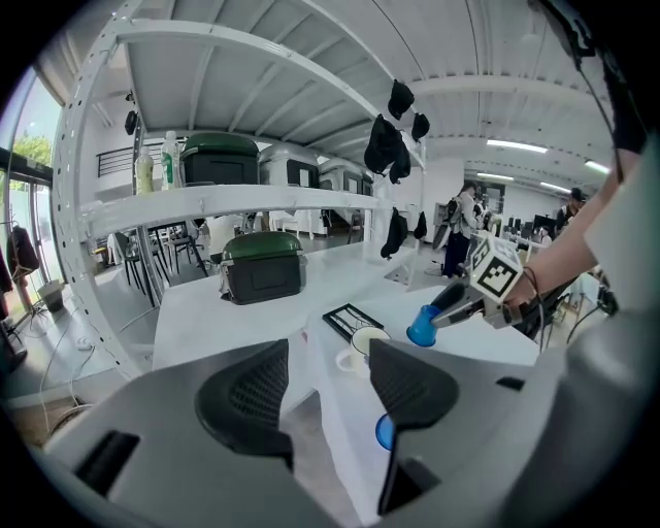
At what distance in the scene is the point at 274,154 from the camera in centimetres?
55.8

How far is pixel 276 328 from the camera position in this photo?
0.423 meters

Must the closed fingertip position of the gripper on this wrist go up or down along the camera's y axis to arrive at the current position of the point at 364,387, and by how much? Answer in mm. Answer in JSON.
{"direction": "down", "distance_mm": 195}

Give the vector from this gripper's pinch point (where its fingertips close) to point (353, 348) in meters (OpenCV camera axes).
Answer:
(0.036, 0.101, 0.153)

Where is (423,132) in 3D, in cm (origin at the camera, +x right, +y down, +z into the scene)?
(74.7, -104.6, 89.8)

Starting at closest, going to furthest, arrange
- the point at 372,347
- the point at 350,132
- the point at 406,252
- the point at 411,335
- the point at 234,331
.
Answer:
1. the point at 372,347
2. the point at 411,335
3. the point at 234,331
4. the point at 350,132
5. the point at 406,252

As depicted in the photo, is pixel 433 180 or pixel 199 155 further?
pixel 433 180

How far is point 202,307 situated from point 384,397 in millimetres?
654

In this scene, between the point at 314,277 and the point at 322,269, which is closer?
the point at 314,277

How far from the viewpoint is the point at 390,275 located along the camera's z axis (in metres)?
1.917

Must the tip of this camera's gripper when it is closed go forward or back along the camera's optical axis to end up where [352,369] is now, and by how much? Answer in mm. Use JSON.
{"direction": "forward", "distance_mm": 172}

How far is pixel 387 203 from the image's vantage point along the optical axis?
744 mm

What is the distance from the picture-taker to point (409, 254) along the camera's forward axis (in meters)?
1.371

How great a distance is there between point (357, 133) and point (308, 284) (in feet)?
2.987

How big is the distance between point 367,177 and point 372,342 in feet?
4.192

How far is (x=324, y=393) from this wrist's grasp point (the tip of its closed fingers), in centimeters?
25.3

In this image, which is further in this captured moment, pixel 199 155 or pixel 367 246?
pixel 367 246

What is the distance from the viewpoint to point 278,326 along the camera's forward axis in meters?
0.433

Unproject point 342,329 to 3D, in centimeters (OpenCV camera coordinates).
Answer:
(3.9, 18.4, 41.5)

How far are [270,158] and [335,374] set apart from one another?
2.563 ft

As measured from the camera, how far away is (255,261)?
1.614 feet

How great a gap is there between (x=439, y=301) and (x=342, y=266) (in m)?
0.660

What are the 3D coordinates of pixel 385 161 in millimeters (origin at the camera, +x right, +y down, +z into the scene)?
(244, -448, 584)

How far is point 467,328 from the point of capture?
0.374 metres

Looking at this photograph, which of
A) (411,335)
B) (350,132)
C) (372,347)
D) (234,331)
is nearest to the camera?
(372,347)

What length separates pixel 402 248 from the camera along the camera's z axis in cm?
155.0

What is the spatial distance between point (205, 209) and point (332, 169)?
0.706 m
